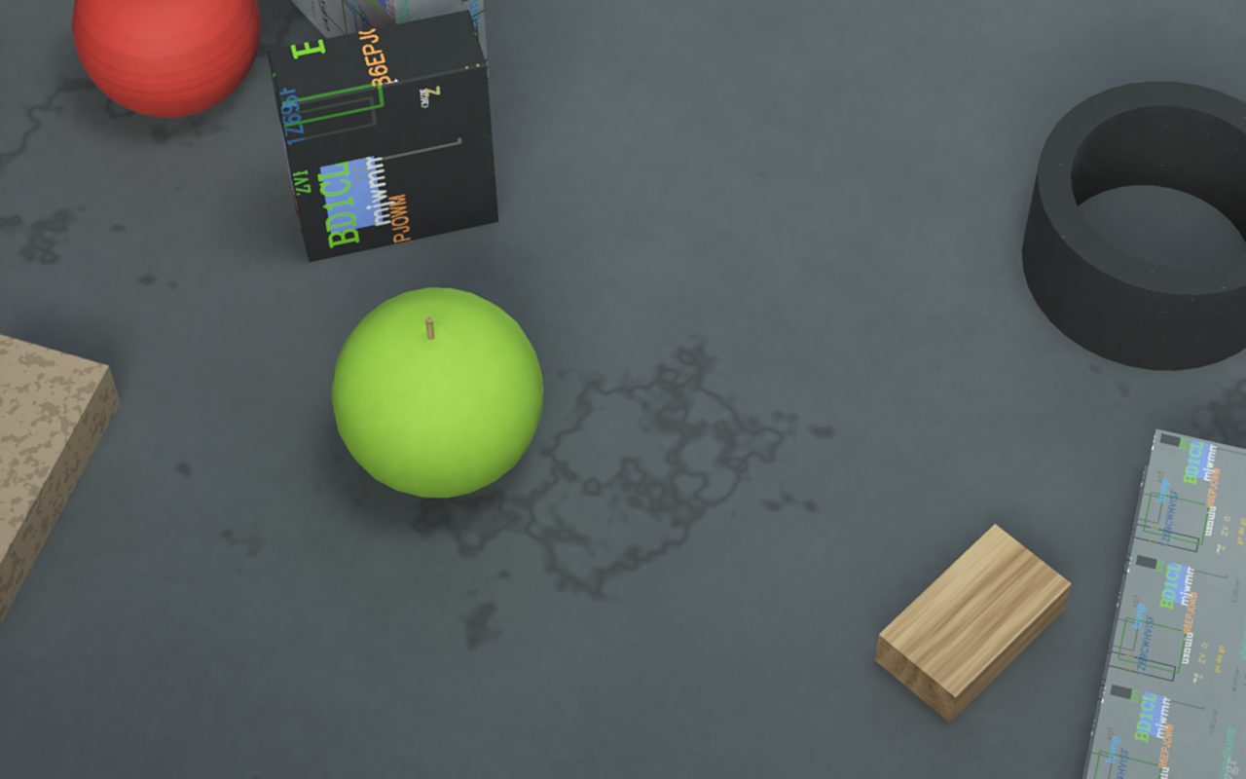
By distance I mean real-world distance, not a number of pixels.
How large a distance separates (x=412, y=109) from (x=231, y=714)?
226 mm

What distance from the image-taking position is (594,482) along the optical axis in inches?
36.53

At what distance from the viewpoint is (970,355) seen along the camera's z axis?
3.143 ft

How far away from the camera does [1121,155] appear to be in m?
0.98

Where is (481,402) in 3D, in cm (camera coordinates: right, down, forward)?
(-4.8, 0.4, 87.6)

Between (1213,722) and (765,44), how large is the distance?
13.72 inches

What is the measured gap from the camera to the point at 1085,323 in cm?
94.8

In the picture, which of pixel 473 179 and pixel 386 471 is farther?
pixel 473 179

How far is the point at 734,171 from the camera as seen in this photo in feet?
3.31

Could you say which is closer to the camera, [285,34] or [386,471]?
[386,471]

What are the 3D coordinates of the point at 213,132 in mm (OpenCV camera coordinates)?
(-163, -102, 1021)

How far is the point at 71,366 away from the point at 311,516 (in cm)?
10.3

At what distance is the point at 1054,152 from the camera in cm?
95.0

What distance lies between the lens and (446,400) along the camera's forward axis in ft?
2.86

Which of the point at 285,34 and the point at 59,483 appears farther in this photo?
the point at 285,34

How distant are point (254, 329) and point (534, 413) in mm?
132

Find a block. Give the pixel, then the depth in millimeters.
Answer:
[971,622], 873 millimeters

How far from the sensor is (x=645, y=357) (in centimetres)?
95.8
